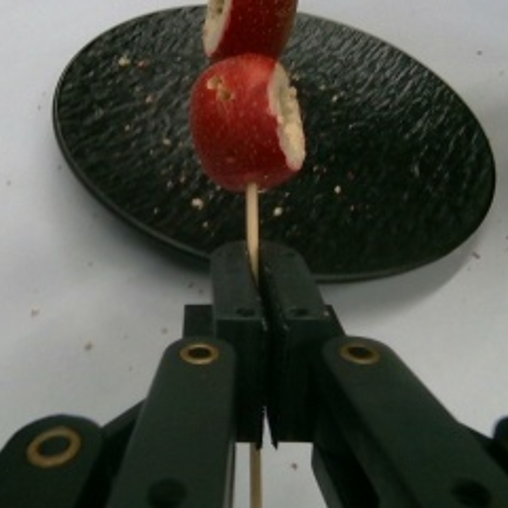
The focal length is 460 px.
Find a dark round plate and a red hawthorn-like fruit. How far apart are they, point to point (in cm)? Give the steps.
Dark round plate: pixel (384, 204), depth ≈ 20.1 cm
Red hawthorn-like fruit: pixel (246, 132), depth ≈ 9.0 cm
Gap across the image ≈ 7.1 cm
Depth gap = 20.1 - 9.0 = 11.1 cm
Distance = √(gap across the image² + depth gap²) = √(7.1² + 11.1²) = 13.2 cm
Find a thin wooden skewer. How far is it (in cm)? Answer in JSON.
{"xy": [252, 185], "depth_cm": 9.7}
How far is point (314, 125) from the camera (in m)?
0.24
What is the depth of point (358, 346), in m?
0.07
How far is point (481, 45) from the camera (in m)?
0.34
